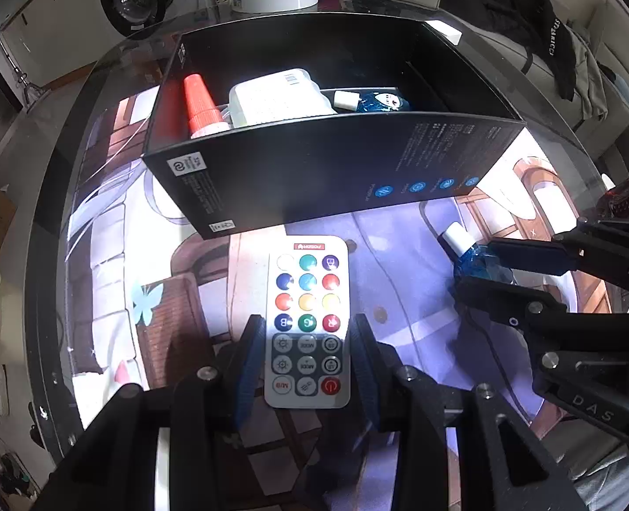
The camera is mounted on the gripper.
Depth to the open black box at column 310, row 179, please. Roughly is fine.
0.12 m

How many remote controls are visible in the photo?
There is one remote control visible.

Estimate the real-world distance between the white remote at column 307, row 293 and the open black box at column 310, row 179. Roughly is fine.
0.05 m

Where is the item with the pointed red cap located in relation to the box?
Inside the box.

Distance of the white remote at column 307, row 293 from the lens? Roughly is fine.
0.13 m

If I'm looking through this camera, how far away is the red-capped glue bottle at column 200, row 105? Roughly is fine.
0.12 m

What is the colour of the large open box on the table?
The large open box is black.

